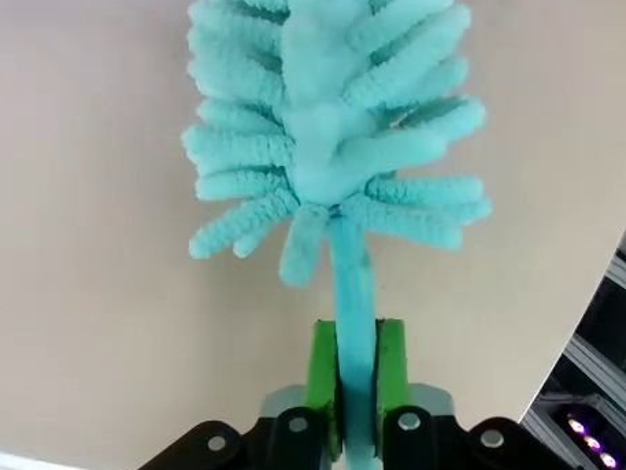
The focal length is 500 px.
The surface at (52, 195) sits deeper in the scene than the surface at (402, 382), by 4 inches.
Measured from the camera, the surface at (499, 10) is 9 inches away.
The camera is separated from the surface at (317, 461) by 4 inches.
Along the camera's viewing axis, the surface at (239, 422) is 12 inches out.
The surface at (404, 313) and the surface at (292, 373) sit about 3 inches from each other.
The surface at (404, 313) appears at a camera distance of 12 inches.
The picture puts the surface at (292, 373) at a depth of 12 inches.
